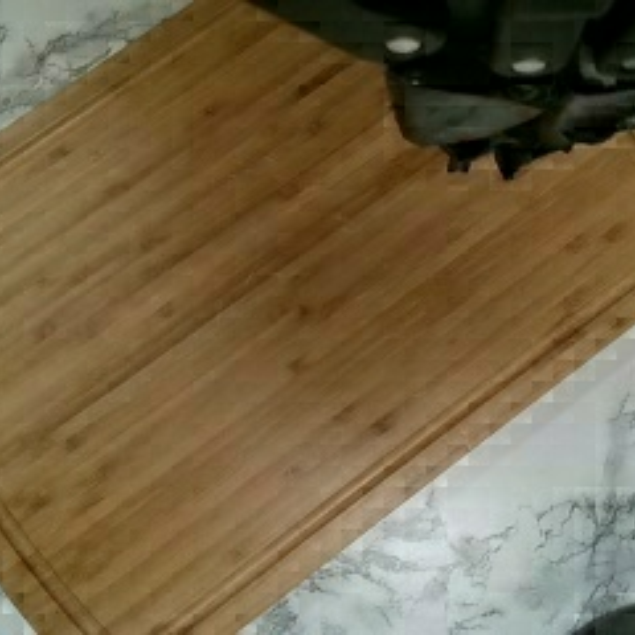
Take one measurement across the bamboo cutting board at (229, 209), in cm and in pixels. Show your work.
Real span ≈ 29.3 cm
Opposite edges: (121, 53), (421, 486)
Span in pixels = √((421 − 121)² + (486 − 53)²) = 527 px
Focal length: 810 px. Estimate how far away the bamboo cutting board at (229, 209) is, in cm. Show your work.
Distance from the camera = focal length × real span ÷ span in pixels = 810 × 29.3 ÷ 527 = 45.0 cm
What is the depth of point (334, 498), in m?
0.41
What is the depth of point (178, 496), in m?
0.41
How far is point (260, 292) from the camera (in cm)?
43.3
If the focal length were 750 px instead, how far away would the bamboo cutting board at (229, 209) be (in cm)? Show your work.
Distance from the camera = focal length × real span ÷ span in pixels = 750 × 29.3 ÷ 527 = 41.7 cm
